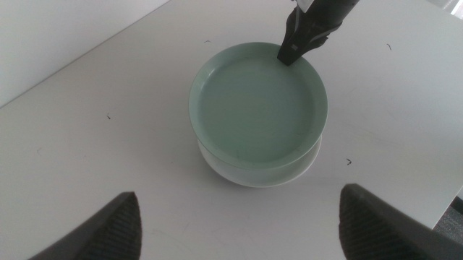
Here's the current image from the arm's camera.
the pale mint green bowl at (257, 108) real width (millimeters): 172
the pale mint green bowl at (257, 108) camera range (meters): 0.444
